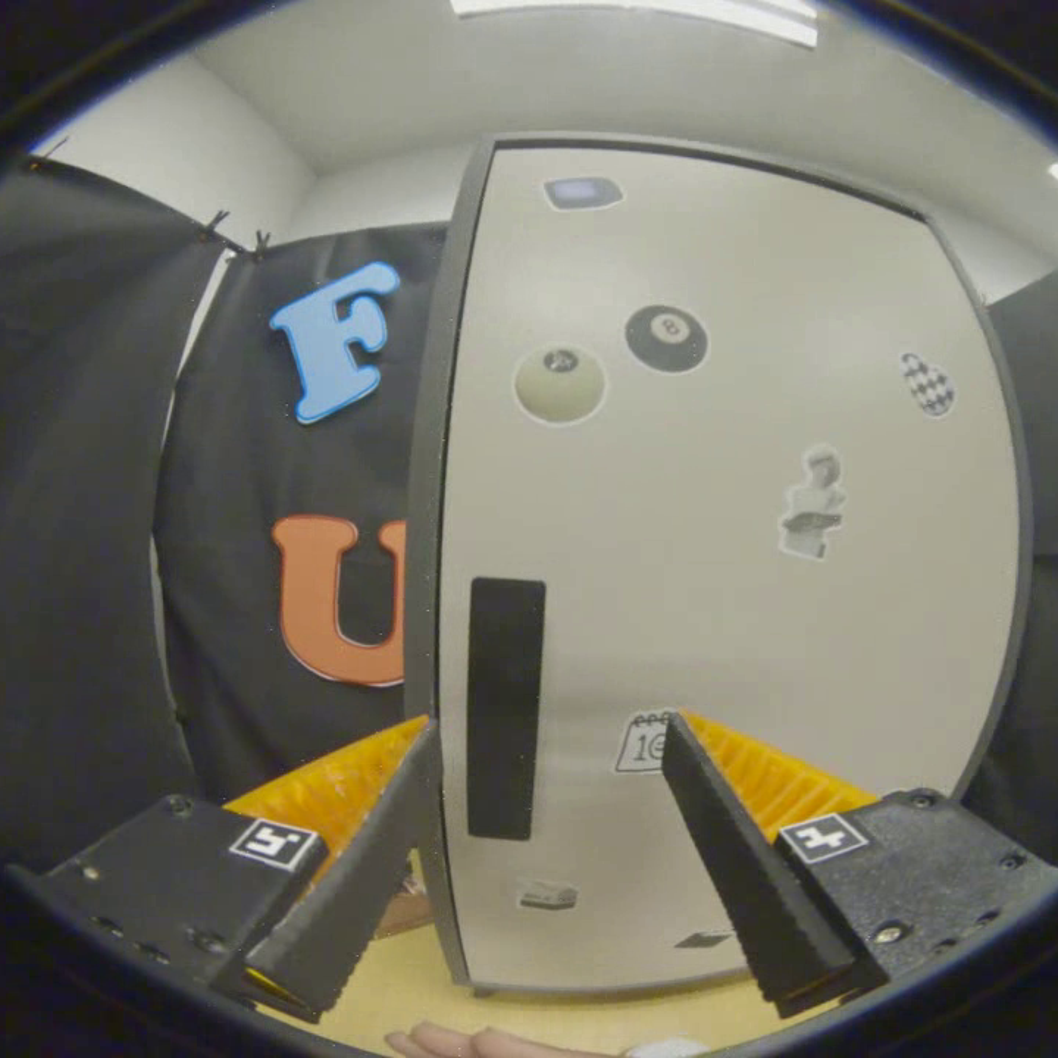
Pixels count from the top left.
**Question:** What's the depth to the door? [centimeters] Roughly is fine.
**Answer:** The distance between the lens and the door is 21 centimeters.

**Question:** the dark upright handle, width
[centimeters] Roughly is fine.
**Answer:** The width across the dark upright handle works out to 3 centimeters.

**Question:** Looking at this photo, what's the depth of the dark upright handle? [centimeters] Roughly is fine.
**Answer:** In camera coordinates, the dark upright handle has a depth of 21 centimeters.

